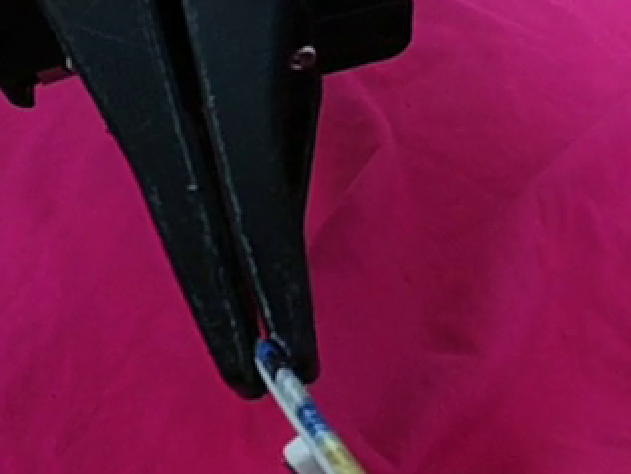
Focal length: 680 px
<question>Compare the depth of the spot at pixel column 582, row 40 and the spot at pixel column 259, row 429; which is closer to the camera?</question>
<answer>the spot at pixel column 259, row 429</answer>
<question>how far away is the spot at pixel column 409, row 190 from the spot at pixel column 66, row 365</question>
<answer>134 mm</answer>
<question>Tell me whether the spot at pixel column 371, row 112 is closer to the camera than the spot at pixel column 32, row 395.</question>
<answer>no</answer>
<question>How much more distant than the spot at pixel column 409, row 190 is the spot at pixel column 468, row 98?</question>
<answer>44 mm</answer>
